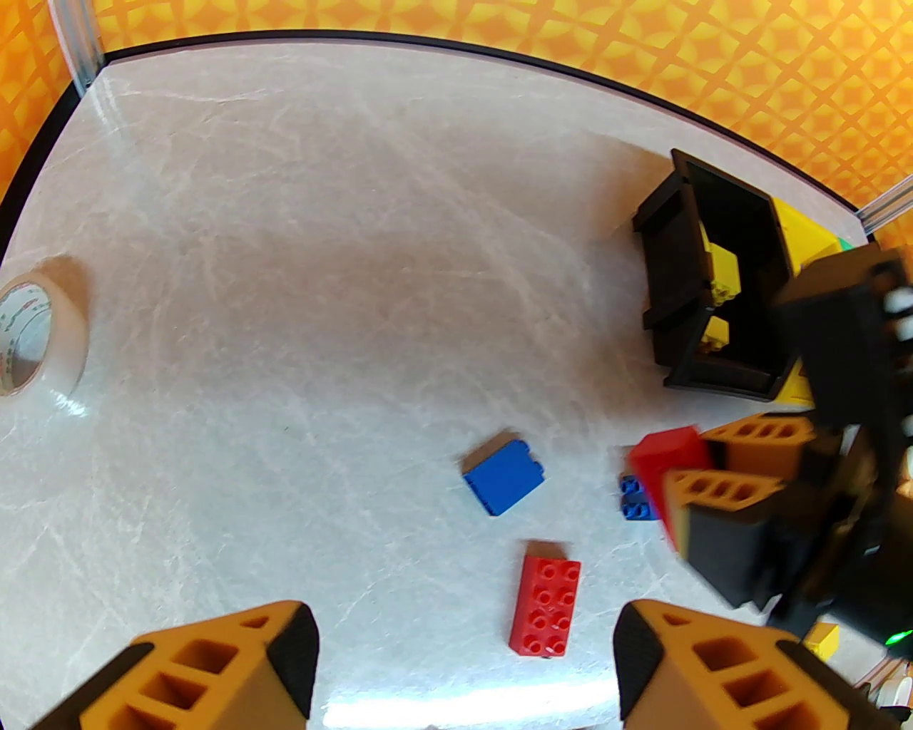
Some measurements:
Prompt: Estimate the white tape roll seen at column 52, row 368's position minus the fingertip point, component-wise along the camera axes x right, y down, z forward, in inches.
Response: (-9.5, -2.2, 4.7)

